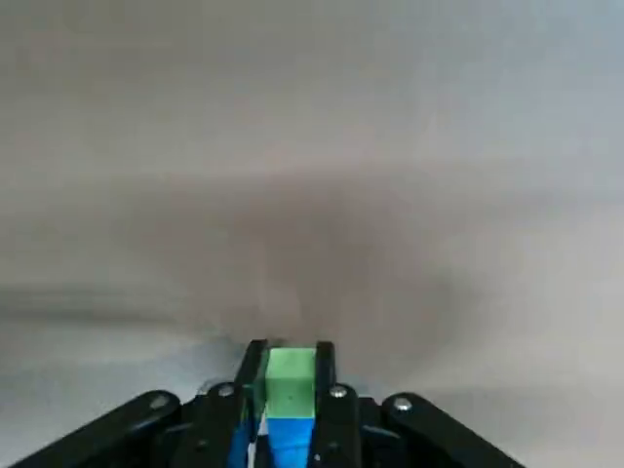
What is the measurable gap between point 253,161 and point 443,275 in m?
0.097

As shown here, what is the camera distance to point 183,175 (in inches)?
6.31

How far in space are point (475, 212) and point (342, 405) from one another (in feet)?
0.338

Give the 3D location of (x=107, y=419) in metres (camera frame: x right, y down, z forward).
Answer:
(-0.053, 0.046, 0.096)

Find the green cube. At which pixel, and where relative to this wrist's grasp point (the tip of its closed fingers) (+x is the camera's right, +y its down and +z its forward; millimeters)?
(289, 375), offset (-1, -1, -19)

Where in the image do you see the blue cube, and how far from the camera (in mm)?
[285, 440], 153 mm

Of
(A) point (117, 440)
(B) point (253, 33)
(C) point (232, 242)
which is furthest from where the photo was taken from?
(C) point (232, 242)

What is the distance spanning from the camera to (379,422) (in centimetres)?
10.3

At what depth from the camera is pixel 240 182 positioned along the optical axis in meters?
0.161

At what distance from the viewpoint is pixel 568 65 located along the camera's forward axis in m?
0.148

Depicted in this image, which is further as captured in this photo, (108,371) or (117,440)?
(108,371)

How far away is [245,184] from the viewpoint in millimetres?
161

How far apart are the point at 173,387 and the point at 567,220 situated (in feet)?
0.652

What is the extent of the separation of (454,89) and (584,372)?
0.484 ft

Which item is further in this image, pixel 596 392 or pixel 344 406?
pixel 596 392

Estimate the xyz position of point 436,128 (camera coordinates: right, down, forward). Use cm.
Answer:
(5.0, -4.5, 15.4)

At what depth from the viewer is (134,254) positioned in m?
0.169

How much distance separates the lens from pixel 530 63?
148mm

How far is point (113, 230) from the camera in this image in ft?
0.547
